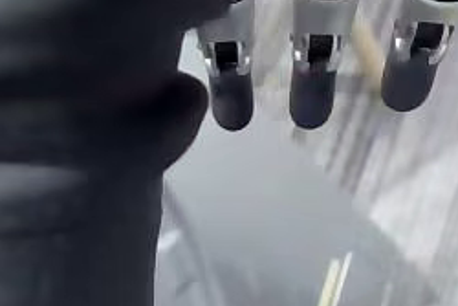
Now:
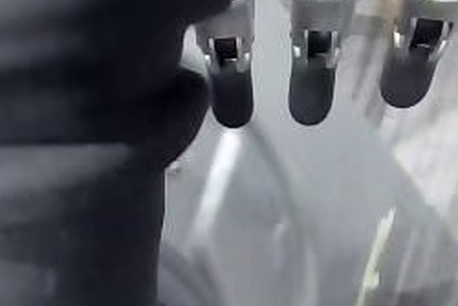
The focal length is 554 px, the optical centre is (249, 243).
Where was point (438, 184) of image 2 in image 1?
[419, 239]
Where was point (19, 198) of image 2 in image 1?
on the gripper
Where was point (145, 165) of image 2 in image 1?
on the gripper
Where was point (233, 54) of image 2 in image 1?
on the gripper
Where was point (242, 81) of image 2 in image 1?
on the gripper
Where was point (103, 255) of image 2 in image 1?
on the gripper
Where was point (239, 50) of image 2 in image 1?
on the gripper
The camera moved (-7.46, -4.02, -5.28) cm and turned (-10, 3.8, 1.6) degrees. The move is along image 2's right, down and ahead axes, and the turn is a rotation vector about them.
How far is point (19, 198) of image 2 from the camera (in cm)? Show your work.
In image 1: it moves with the camera, so can't triangulate
Estimated depth ~ 5.2 cm
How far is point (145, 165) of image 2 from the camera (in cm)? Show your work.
In image 1: it moves with the camera, so can't triangulate
Estimated depth ~ 5.8 cm
